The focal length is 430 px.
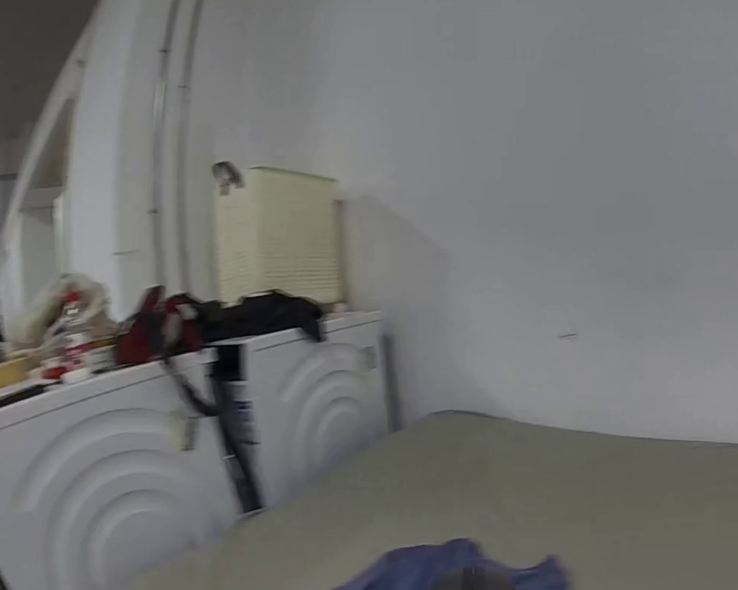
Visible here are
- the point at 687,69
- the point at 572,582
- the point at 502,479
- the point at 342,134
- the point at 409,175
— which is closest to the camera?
the point at 572,582

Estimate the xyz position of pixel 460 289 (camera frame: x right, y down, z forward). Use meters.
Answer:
(0.289, -0.021, 1.346)

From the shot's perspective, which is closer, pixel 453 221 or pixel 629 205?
pixel 629 205

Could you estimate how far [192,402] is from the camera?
2.671 feet

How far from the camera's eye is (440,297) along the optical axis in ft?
4.57

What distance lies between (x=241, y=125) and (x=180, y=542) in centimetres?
183.2

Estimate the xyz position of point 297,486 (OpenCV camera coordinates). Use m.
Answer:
(-0.203, 0.477, 1.016)

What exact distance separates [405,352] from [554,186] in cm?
74.8

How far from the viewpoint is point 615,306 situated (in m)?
1.04

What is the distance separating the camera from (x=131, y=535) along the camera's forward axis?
2.152 ft

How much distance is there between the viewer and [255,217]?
4.164 ft

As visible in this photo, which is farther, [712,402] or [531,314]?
[531,314]

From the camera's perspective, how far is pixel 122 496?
2.190ft

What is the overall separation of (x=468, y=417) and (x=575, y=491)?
551 millimetres

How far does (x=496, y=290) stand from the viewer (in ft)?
4.16

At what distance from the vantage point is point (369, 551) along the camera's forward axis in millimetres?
608

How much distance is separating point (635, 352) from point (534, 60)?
0.95 meters

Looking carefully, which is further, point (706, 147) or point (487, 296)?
point (487, 296)

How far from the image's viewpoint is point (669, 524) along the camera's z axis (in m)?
0.51

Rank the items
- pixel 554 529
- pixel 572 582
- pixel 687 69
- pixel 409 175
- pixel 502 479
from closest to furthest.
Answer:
pixel 572 582 < pixel 554 529 < pixel 502 479 < pixel 687 69 < pixel 409 175

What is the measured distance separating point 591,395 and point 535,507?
55.7cm

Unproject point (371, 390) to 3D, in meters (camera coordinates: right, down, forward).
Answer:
(0.006, 0.300, 1.318)

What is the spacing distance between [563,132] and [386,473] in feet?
3.48
